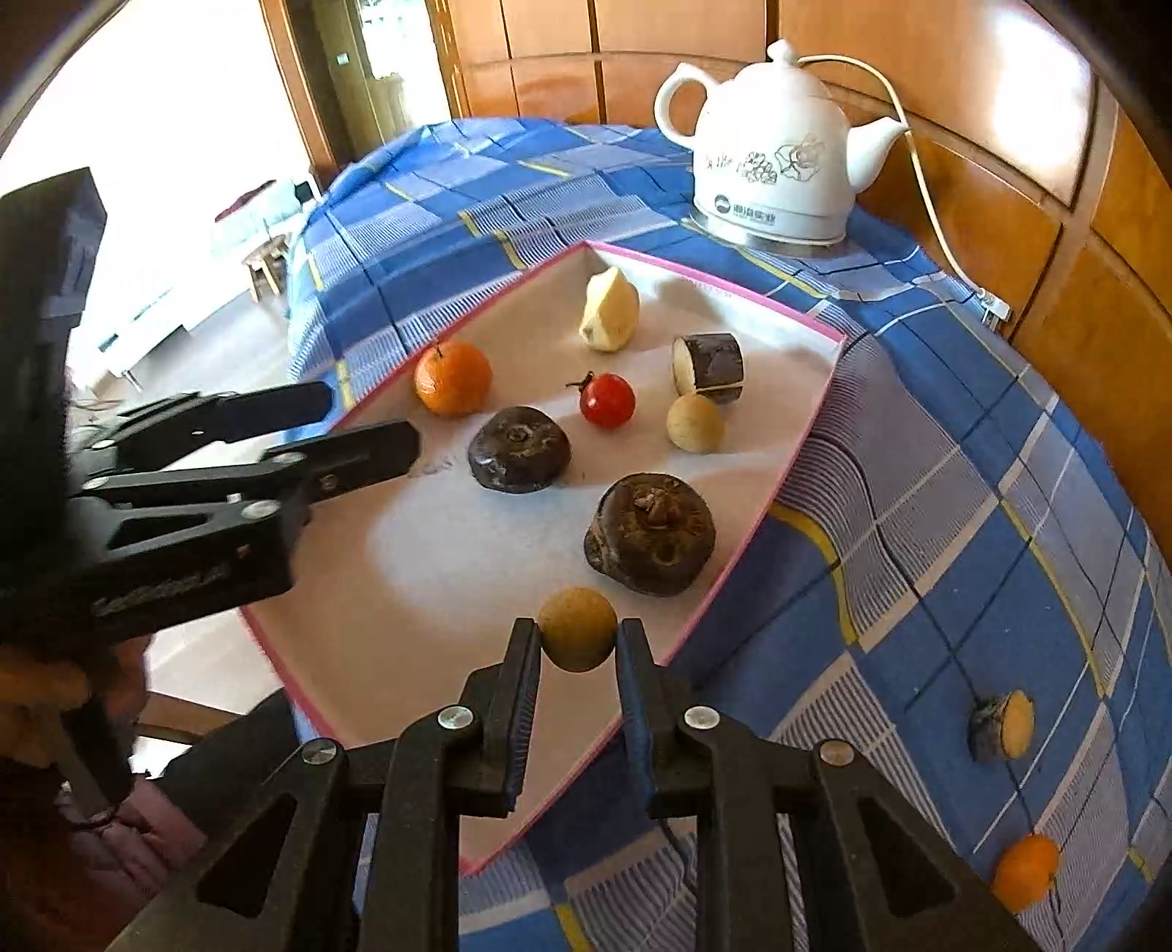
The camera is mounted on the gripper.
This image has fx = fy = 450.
How wide should I open the fingers to get around the small yellow round fruit located at (579, 622)? Roughly is fine.
The estimated width of the small yellow round fruit located at (579, 622) is 0.02 m.

I'm trying to figure out if the small orange located at (453, 371) or the small yellow round fruit located at (579, 622) is closer to the camera. Which?
Of the small orange located at (453, 371) and the small yellow round fruit located at (579, 622), the shallower in depth is the small yellow round fruit.

What's the z-distance of the blue checked cloth located at (954, 547) from the camera? Roughly is fine.
Judging by eye, the blue checked cloth located at (954, 547) is 0.17 m from the camera.

